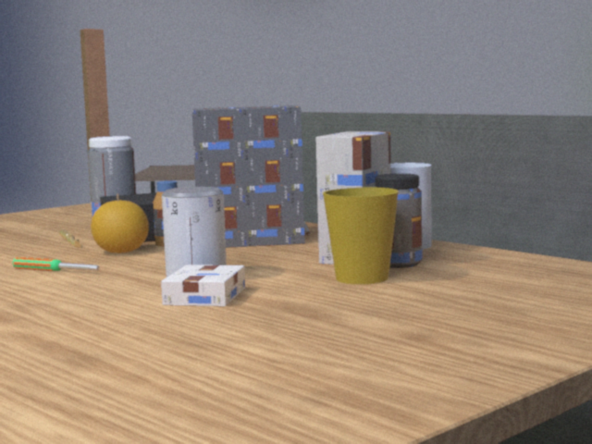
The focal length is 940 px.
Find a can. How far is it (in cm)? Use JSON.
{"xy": [193, 228], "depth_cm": 110.7}
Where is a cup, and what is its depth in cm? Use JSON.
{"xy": [361, 232], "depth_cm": 107.8}
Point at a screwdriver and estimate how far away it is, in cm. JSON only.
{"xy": [48, 265], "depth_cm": 121.9}
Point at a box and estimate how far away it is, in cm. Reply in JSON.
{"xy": [203, 285], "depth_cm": 101.0}
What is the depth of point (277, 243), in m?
1.364
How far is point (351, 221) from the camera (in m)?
1.077
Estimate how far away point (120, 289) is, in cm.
111.0
